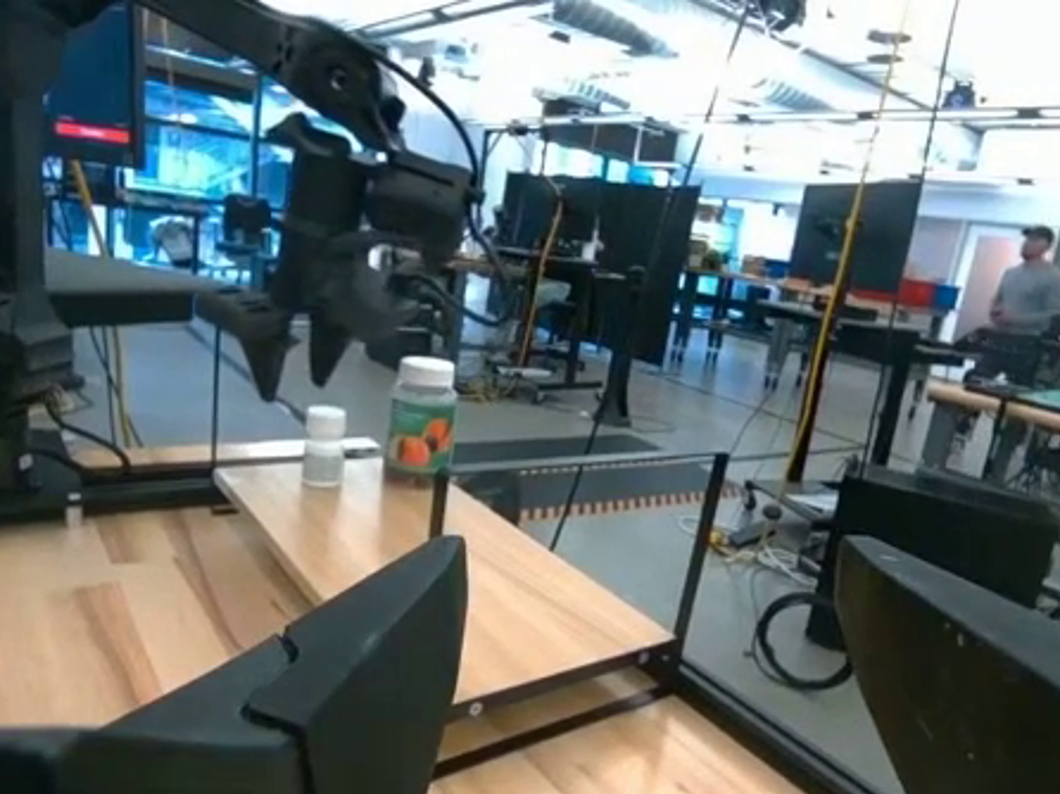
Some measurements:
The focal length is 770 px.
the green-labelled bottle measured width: 59mm
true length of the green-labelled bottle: 108mm
